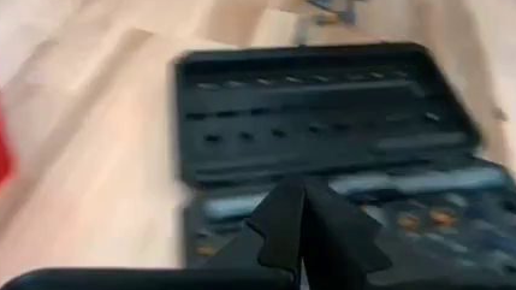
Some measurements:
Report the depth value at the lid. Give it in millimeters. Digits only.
231
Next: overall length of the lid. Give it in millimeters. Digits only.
170
